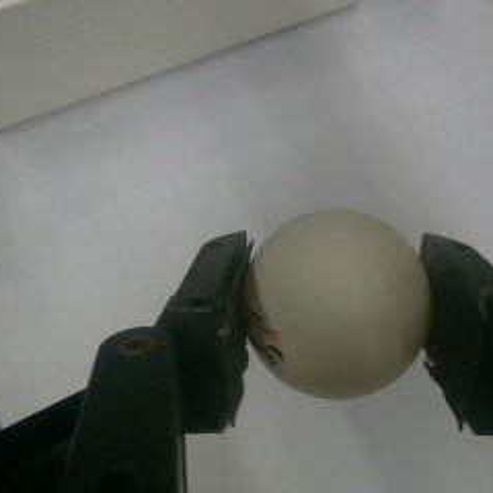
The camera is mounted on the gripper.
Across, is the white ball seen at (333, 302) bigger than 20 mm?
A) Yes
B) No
A) Yes
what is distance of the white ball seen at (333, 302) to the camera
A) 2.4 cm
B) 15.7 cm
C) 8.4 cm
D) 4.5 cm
C) 8.4 cm
